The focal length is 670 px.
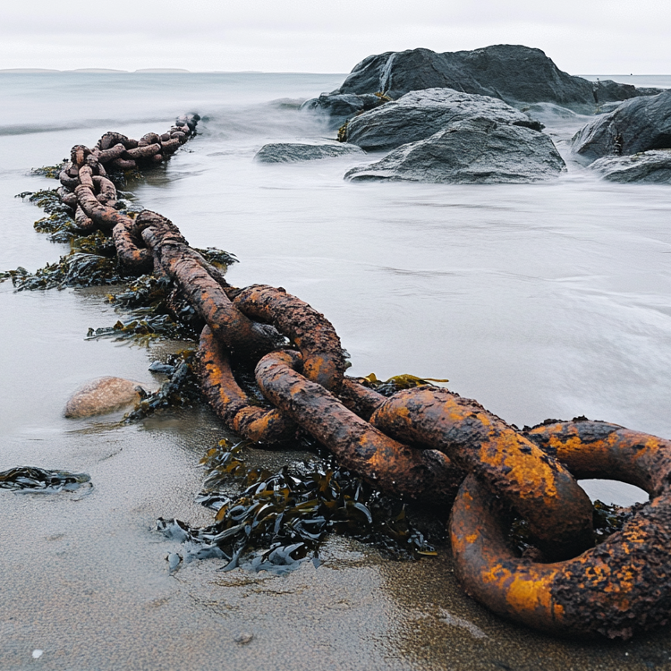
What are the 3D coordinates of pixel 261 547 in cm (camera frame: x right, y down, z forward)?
(-15, 42, 133)

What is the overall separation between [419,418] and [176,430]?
0.86 meters

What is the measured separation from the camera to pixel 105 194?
4.55 metres

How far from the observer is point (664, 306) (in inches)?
114

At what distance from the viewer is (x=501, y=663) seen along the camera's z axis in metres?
1.02

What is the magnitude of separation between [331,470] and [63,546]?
58 centimetres

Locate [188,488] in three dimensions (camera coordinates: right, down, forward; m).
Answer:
(-0.34, 0.35, 1.55)

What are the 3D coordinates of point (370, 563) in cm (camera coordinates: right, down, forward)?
(7, 44, 128)

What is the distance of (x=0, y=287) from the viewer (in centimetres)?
331

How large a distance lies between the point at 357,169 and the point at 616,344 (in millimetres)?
6051

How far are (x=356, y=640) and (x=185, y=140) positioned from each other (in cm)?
1007

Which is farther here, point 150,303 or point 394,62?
point 394,62

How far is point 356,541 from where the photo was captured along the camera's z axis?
135cm

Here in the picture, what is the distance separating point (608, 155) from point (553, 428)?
29.4 ft

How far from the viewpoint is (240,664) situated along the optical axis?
103cm

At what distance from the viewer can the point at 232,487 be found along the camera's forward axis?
156 cm

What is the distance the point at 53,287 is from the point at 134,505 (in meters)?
2.14

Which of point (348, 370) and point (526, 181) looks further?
point (526, 181)

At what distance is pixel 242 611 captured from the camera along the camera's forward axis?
115 cm

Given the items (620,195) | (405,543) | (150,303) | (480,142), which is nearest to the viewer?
(405,543)

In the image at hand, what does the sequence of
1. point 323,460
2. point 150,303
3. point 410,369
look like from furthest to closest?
point 150,303
point 410,369
point 323,460

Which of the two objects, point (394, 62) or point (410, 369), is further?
point (394, 62)

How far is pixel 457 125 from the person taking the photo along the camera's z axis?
815 cm
